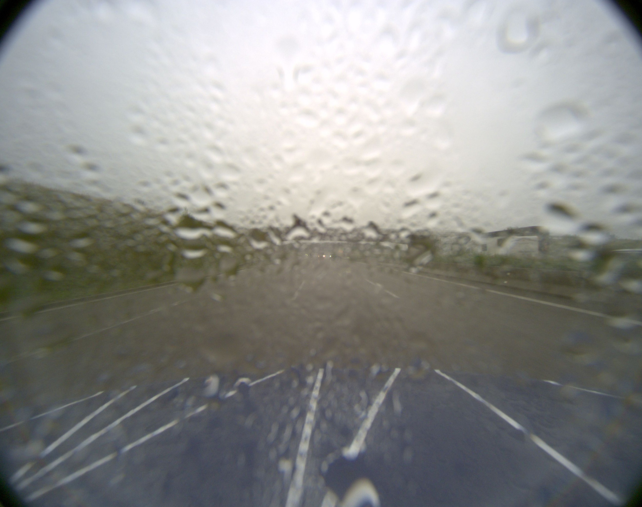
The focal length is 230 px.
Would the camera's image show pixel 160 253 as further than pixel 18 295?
Yes

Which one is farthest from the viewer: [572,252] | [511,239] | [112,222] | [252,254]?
[252,254]

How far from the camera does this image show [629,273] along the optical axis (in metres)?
5.90

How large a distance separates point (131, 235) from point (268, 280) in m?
14.8

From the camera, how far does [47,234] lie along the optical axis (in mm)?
13857

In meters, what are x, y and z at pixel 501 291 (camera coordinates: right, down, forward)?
(7.30, 1.46, 9.17)

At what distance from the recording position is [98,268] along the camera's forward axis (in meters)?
14.4

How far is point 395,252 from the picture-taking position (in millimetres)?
26970

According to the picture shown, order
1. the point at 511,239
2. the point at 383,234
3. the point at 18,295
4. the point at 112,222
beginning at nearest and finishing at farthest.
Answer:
the point at 18,295, the point at 511,239, the point at 112,222, the point at 383,234

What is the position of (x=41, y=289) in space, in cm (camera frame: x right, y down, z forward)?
(-1326, 155, 1064)

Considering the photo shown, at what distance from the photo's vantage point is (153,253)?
2079cm

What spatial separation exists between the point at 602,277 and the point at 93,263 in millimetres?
23867

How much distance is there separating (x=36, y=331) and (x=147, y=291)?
6.55m

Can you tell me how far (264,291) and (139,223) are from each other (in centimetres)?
2348

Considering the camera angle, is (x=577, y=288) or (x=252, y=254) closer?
(x=577, y=288)

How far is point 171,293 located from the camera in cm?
1081

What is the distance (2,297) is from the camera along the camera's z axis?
362 inches

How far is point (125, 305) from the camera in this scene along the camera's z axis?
320 inches

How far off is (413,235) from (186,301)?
67051 millimetres

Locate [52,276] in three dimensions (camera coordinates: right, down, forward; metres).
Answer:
(-13.97, 1.06, 11.68)

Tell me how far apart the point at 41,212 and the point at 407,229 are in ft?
220

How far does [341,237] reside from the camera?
68.4 metres

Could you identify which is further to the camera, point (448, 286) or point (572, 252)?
point (572, 252)
